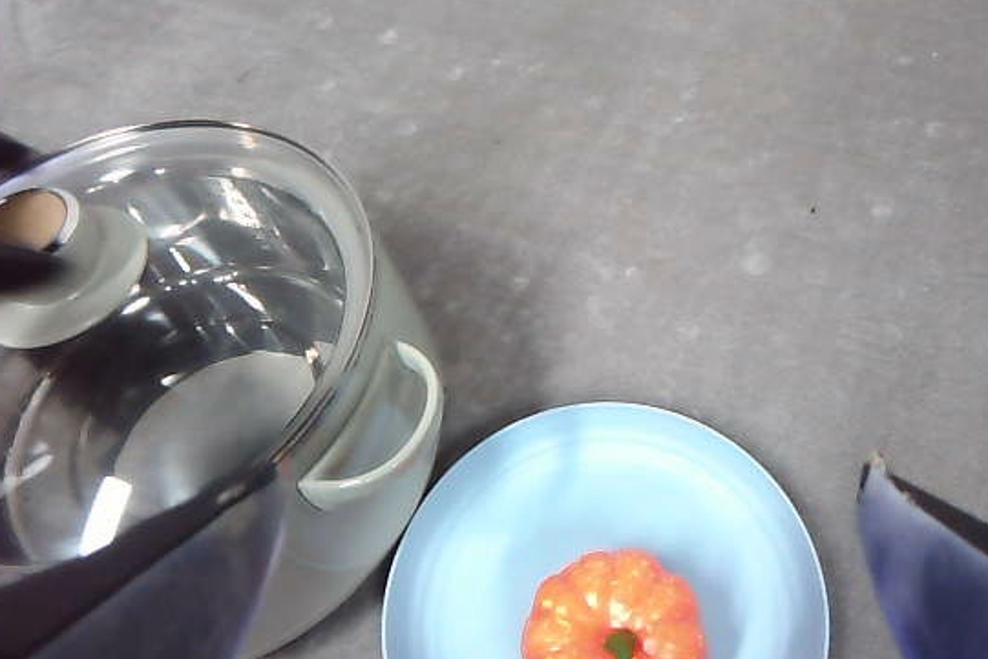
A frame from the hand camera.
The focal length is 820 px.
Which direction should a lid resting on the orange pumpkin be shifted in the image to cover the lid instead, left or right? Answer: left
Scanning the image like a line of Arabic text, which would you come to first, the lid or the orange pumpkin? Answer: the orange pumpkin
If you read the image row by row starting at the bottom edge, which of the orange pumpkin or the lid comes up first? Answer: the orange pumpkin
